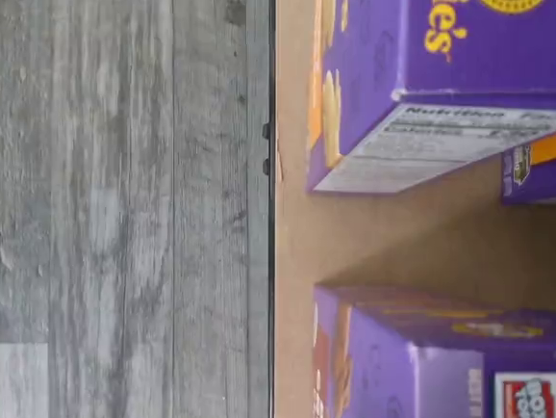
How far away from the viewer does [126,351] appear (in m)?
0.366

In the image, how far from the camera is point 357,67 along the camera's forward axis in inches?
5.95

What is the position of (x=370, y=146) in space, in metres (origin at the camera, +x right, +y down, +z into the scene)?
(0.026, -0.017, 0.159)

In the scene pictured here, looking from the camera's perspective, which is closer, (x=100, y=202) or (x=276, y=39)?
(x=276, y=39)

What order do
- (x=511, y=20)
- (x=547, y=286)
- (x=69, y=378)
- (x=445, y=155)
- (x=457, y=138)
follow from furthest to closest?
(x=69, y=378), (x=547, y=286), (x=445, y=155), (x=457, y=138), (x=511, y=20)

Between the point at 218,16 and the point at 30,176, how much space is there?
156 millimetres

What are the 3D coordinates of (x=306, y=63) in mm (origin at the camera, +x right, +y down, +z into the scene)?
(15, -78, 314)

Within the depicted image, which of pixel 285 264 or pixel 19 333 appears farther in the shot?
pixel 19 333

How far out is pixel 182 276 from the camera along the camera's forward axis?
37.0 centimetres

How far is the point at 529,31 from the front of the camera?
10.9 centimetres

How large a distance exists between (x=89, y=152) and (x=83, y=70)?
0.052 meters

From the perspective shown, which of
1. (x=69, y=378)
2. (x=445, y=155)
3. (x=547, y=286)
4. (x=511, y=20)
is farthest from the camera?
(x=69, y=378)

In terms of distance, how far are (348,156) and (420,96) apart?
0.068 meters

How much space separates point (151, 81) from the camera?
377 mm

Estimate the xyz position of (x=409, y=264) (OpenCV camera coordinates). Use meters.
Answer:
(0.070, 0.029, 0.306)

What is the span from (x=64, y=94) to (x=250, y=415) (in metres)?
0.234

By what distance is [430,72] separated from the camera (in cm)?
10.9

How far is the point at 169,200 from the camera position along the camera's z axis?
37.3cm

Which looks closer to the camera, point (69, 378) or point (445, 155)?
point (445, 155)

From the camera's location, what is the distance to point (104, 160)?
1.222 ft

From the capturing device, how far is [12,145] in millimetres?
371

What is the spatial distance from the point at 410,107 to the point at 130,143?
0.287 metres

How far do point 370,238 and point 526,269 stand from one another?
84mm
